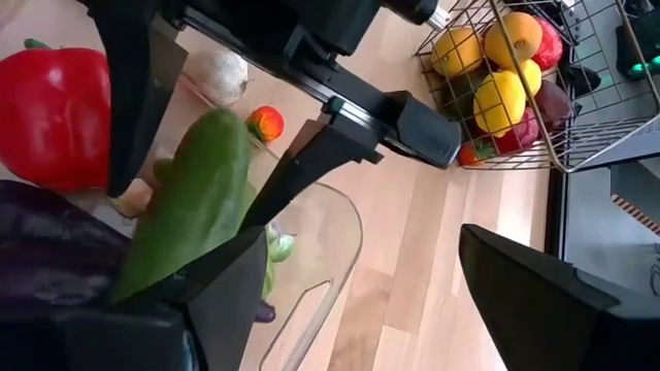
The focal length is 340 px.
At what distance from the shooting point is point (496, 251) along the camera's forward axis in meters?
0.09

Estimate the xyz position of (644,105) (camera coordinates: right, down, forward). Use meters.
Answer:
(2.688, -0.674, 2.839)

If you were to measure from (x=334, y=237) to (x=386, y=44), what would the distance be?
0.24 meters

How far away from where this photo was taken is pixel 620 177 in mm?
2420

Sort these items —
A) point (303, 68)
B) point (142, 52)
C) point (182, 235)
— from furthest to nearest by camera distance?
1. point (182, 235)
2. point (303, 68)
3. point (142, 52)

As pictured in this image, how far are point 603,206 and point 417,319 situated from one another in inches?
101.63

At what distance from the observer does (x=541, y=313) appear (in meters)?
0.07

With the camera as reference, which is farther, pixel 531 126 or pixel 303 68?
pixel 531 126

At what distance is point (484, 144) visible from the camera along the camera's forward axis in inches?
15.97

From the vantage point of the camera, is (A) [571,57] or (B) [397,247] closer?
(B) [397,247]

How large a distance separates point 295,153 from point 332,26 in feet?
0.19

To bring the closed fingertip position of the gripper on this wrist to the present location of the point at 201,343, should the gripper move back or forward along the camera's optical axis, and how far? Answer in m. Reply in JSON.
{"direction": "back", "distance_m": 0.045}

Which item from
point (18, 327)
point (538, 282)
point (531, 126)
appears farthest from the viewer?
point (531, 126)

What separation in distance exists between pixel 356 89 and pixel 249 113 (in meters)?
0.18

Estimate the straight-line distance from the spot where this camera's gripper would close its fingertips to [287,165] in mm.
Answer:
62

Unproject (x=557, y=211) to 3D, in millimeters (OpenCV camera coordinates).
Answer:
(334, 39, 486)

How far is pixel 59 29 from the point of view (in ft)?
0.83

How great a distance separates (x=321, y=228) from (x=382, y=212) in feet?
0.24

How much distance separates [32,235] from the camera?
21.0 cm

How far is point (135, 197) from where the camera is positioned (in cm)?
23.9

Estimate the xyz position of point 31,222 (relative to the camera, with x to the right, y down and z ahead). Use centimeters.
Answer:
(-18.5, 2.3, 20.8)

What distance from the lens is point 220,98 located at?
0.28 m

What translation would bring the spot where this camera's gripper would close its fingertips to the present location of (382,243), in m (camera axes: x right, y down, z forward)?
(0.046, 0.043, 0.243)

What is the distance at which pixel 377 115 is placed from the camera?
0.507 feet

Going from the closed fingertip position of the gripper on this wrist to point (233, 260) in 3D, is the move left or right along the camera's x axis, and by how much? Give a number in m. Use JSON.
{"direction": "left", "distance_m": 0.033}

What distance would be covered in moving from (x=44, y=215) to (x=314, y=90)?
19.5 centimetres

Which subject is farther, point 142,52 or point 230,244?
point 142,52
